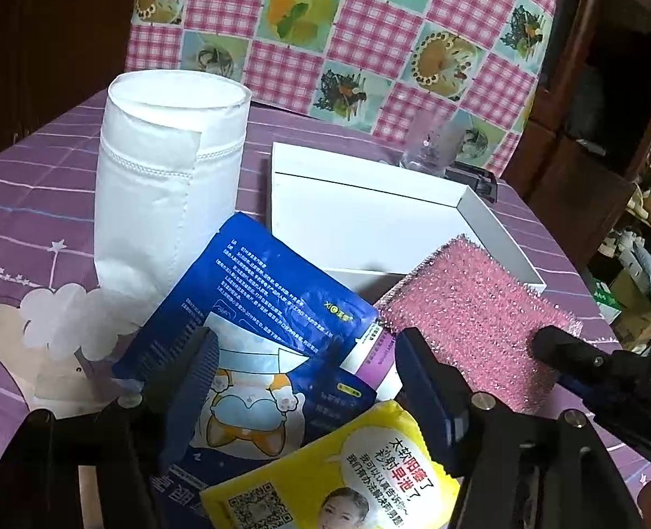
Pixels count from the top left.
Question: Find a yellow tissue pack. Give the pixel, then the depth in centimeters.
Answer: column 331, row 493, 11.6 centimetres

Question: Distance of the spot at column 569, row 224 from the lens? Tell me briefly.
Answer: 70.7 centimetres from the camera.

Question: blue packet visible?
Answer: Yes.

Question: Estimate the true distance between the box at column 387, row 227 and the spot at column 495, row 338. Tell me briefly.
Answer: Just about 21.3 centimetres.

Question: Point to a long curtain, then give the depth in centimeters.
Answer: I don't see a long curtain.

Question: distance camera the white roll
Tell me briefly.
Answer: Maybe 14.3 centimetres.

